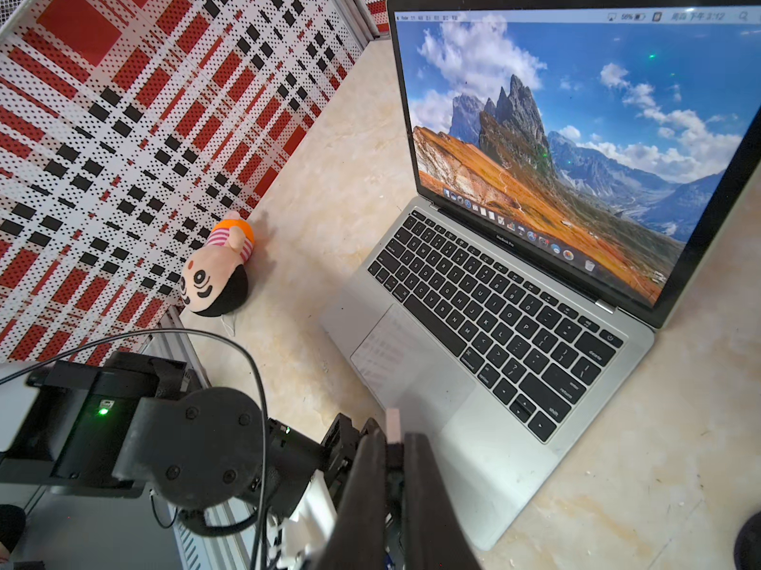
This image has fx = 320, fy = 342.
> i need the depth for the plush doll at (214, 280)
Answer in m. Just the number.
0.516
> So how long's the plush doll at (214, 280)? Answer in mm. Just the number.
171
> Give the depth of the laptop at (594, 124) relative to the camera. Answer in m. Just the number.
0.214
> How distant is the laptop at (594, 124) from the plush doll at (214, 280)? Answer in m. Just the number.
0.526
